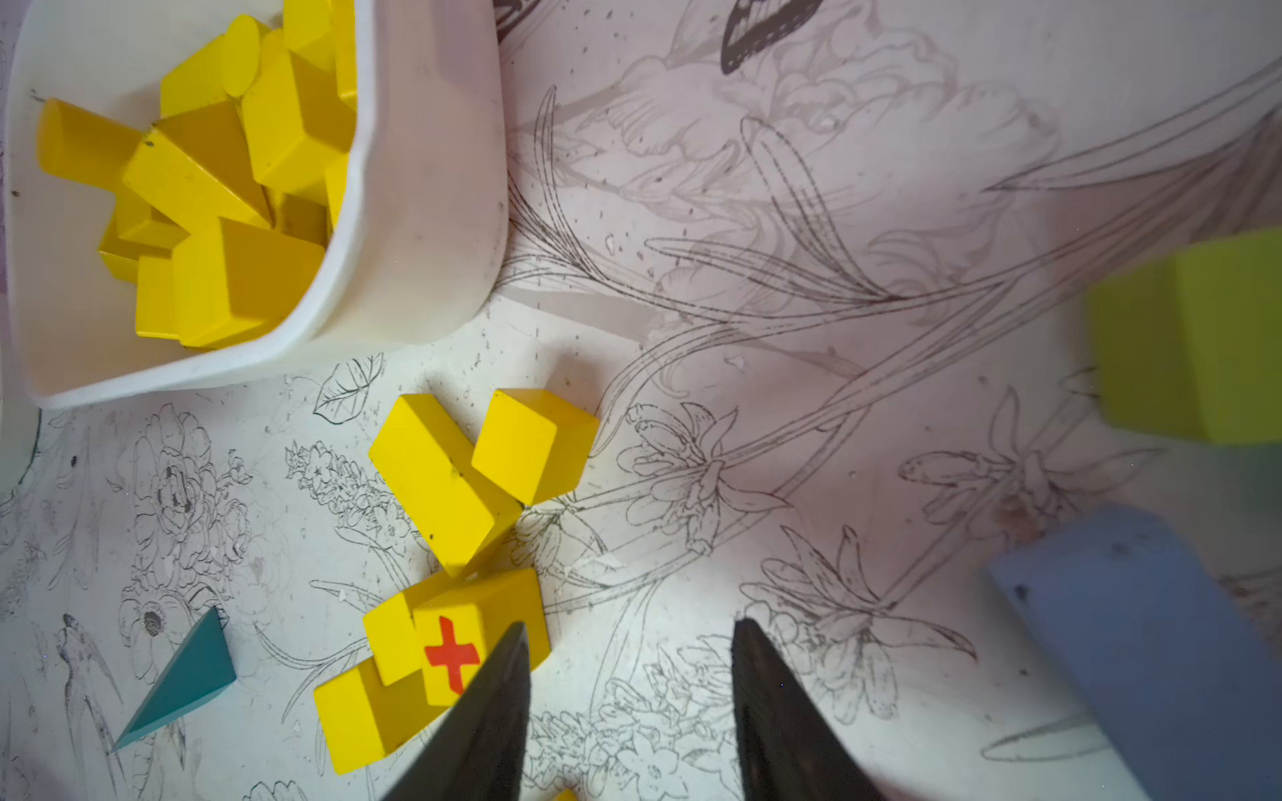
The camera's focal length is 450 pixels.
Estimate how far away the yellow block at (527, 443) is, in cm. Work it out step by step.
Actual size ~ 3.3 cm
Edges: (482, 427), (585, 464)
Size in pixels = sqrt((585 - 482)**2 + (464 - 427)**2) = 109 px
Distance from the camera = focal length * actual size / size in pixels = 450 * 3.3 / 109 = 13.6 cm
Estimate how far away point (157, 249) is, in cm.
21.5
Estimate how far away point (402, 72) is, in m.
0.106
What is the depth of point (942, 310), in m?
0.110
